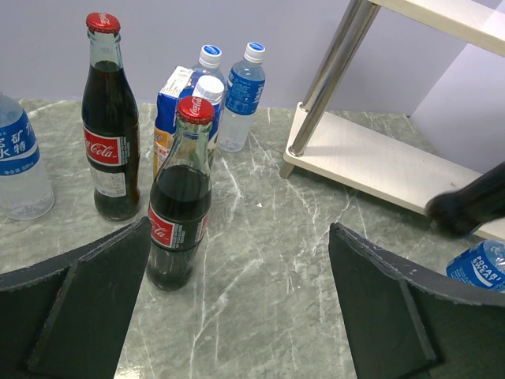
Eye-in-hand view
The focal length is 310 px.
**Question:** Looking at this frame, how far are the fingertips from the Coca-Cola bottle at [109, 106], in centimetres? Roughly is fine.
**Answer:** That's about 25 centimetres.

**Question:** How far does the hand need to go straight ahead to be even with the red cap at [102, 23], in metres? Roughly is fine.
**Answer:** 0.20 metres ahead.

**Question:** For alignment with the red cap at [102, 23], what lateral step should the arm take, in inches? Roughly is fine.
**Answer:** Approximately 5 inches to the left.

